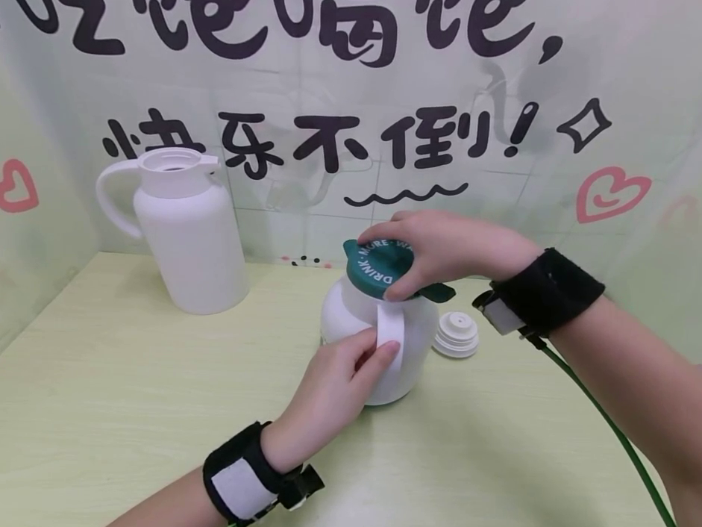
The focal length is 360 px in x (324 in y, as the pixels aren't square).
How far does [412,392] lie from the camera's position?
1.698 feet

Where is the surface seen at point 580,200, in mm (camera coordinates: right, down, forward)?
(386, -117, 584)

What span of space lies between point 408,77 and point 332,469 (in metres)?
0.555

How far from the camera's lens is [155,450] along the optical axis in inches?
17.41

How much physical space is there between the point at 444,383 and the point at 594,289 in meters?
0.330

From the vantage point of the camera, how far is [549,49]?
429mm

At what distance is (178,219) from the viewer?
50.0 centimetres

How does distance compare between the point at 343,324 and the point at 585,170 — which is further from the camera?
the point at 585,170

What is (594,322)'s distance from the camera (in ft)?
0.817

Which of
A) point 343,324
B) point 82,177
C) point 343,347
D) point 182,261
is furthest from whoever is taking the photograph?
point 82,177

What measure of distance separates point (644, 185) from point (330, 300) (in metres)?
0.552

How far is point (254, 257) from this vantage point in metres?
0.713

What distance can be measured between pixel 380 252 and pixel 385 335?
9.7 cm

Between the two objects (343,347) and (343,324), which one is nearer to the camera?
(343,347)

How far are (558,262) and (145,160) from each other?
48.6 cm

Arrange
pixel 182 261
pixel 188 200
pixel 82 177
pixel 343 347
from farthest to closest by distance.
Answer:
pixel 82 177 → pixel 182 261 → pixel 188 200 → pixel 343 347

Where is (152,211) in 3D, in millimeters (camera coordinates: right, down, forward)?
(-266, -78, 490)

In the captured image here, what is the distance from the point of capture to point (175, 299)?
58.9cm

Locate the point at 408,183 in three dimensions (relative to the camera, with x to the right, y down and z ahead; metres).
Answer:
(0.093, -0.143, 0.574)

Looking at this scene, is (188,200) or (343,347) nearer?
(343,347)

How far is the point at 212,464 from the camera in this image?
29.2cm

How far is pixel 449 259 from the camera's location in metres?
0.301

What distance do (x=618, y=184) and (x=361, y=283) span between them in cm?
49.4
